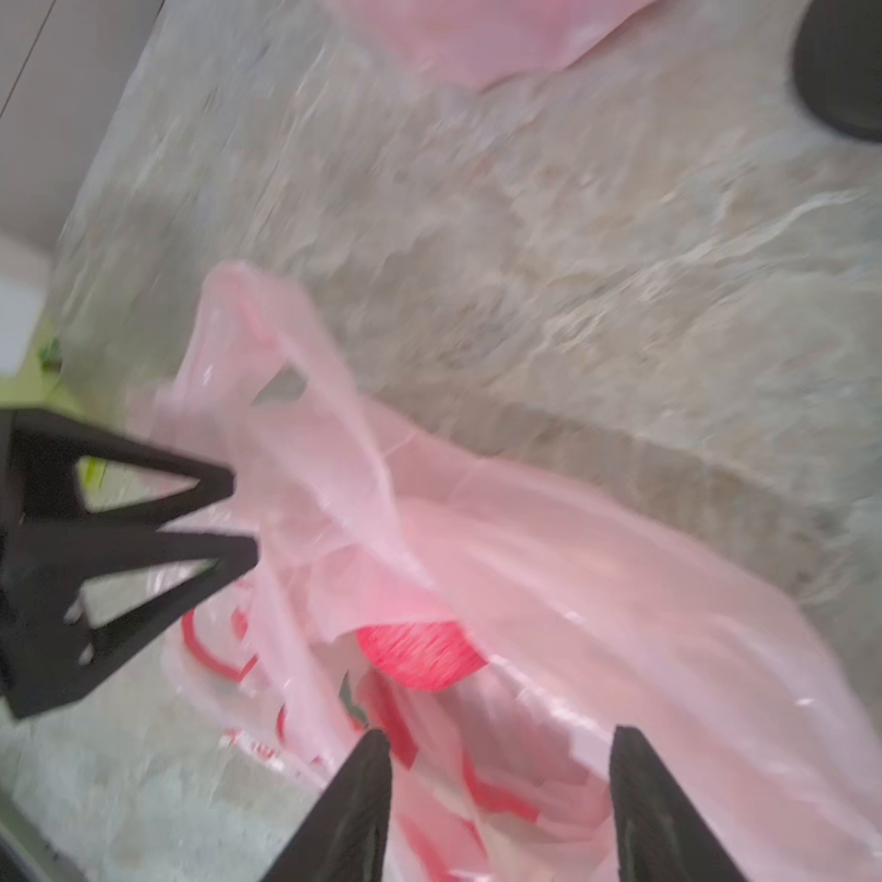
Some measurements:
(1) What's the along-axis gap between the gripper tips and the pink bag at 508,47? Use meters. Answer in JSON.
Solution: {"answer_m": 0.366}
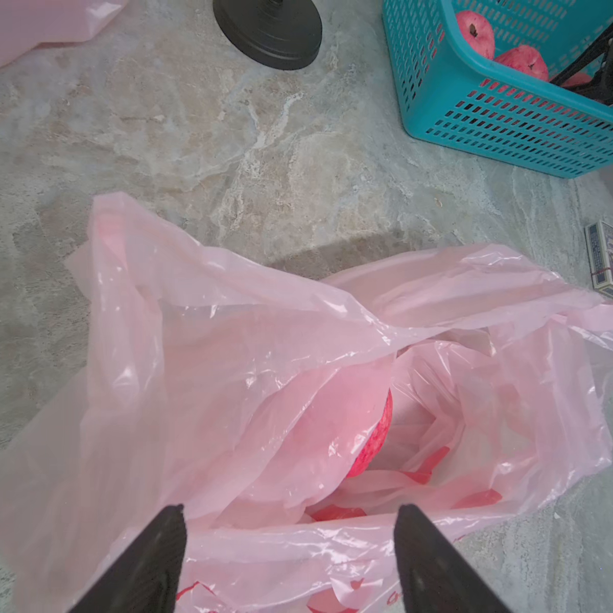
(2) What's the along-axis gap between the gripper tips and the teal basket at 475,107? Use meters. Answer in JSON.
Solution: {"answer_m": 0.317}
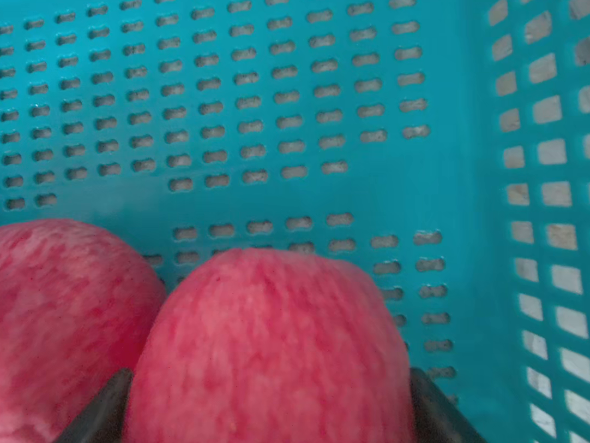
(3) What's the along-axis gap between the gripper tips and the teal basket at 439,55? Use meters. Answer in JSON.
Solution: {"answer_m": 0.078}
